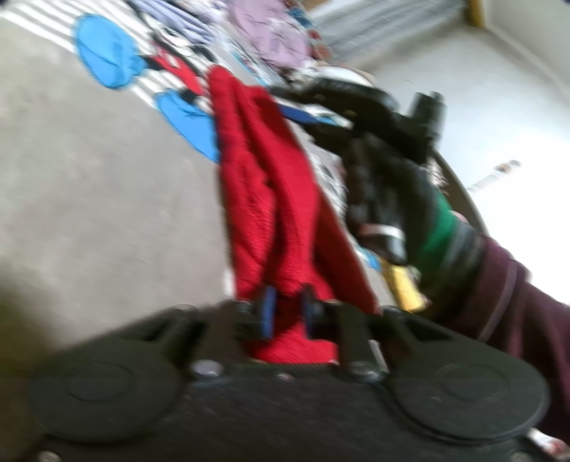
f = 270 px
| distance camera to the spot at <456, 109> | 137.9 cm. |
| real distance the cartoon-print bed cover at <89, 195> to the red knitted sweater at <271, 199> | 12.2 cm. |
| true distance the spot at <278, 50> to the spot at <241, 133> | 125.2 cm. |
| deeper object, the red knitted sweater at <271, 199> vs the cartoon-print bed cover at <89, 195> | The red knitted sweater. |
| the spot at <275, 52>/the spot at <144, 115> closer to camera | The spot at <144, 115>. |
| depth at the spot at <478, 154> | 125.1 cm. |
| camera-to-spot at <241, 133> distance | 22.9 cm. |
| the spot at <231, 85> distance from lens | 27.7 cm. |
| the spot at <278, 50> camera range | 115.7 cm. |
